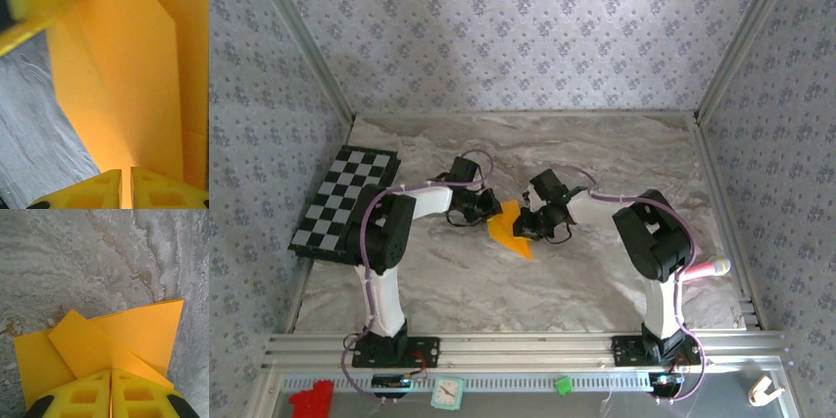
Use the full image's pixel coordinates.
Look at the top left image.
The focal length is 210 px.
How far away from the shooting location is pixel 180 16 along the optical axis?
0.07 meters

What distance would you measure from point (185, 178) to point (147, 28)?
0.202 feet

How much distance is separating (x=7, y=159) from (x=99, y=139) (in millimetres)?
199

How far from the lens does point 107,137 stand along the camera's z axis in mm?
114

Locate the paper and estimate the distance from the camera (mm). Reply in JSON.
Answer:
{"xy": [135, 75], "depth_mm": 87}

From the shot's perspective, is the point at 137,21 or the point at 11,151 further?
the point at 11,151

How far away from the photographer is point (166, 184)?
0.07 m

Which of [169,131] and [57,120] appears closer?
[169,131]

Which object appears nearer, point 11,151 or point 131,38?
point 131,38

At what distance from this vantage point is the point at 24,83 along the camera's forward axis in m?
0.17

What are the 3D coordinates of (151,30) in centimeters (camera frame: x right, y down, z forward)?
(1.7, -2.7, 7.5)

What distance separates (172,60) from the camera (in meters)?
0.07

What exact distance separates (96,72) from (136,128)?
0.107 ft

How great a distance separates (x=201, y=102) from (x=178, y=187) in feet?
0.10

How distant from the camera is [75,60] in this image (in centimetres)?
11.4

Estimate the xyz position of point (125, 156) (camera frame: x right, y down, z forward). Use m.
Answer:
(0.011, 0.026, 0.108)

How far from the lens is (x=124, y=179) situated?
0.285 ft

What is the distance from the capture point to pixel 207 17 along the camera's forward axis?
61 mm
